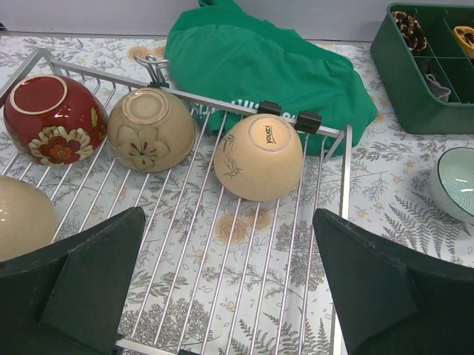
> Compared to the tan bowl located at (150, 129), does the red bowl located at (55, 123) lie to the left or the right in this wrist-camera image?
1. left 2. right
1
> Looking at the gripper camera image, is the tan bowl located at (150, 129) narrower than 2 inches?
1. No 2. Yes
1
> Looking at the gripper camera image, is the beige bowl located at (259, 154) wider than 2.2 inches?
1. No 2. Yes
2
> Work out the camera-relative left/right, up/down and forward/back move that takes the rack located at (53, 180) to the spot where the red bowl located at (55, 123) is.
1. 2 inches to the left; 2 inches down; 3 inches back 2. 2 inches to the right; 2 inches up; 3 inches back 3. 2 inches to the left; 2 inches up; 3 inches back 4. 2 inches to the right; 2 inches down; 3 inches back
2
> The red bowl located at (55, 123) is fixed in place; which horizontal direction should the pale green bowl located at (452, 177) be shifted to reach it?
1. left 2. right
1
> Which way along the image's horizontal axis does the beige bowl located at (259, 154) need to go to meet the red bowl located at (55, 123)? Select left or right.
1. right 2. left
2
